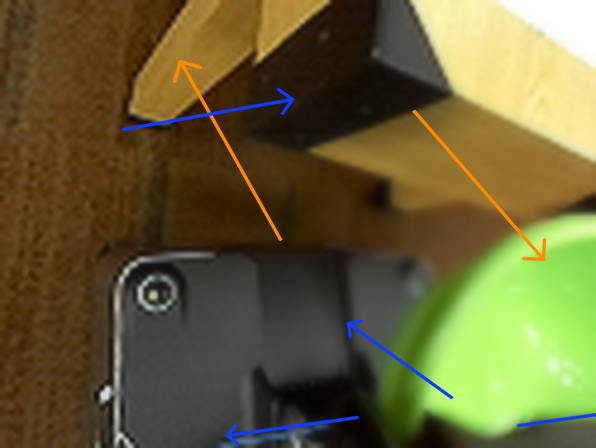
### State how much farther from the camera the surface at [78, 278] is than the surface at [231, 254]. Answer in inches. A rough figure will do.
5 inches.

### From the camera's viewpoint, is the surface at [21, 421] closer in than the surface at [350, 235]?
Yep.

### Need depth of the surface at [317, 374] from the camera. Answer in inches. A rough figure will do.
31 inches.

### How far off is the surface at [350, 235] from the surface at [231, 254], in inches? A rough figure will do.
21 inches.

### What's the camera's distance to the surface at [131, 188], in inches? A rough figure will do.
36 inches.

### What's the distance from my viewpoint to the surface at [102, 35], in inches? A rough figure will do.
35 inches.

